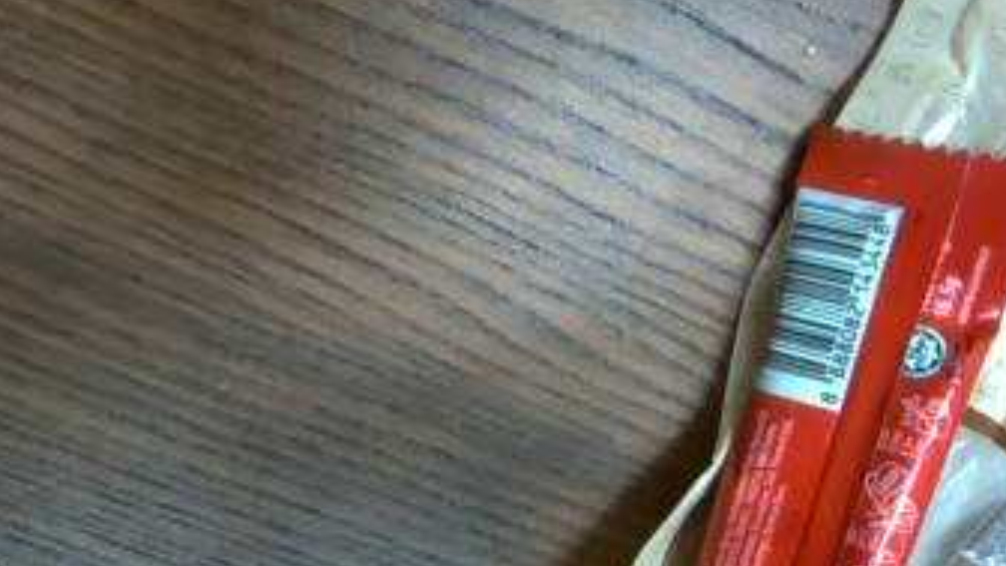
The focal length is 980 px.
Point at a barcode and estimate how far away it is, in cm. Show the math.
Position in the image: (839, 226)
Endpoints: (800, 399), (851, 199)
Size in pixels = √((851 - 800)² + (399 - 199)²) = 206 px
Actual size ≈ 3.2 cm
Distance = focal length × actual size / size in pixels = 980 × 3.2 / 206 = 15.2 cm
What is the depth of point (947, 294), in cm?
14.2
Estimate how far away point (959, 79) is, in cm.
14.6
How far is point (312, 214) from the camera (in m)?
0.157
